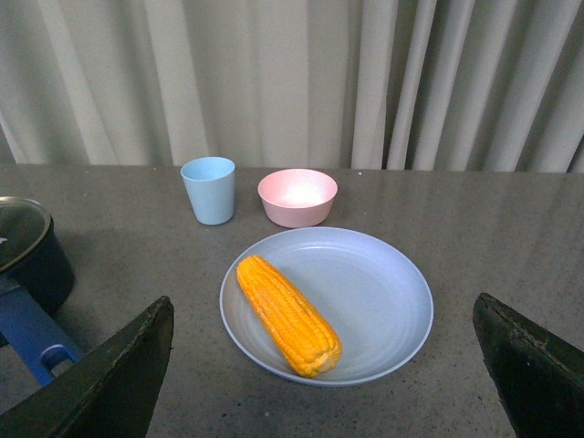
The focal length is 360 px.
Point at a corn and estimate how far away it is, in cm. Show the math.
Location: (301, 333)
Edges: (266, 328), (307, 300)
Size in pixels = √((307 - 266)² + (328 - 300)²) = 50 px
True size ≈ 4.7 cm
Distance = focal length × true size / size in pixels = 360 × 4.7 / 50 = 33.8 cm
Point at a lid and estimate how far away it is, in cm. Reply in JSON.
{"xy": [25, 223], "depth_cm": 43.2}
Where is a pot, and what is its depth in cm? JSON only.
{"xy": [37, 278], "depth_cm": 37.3}
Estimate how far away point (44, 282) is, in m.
0.385
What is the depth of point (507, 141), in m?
0.669
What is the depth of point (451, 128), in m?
0.665
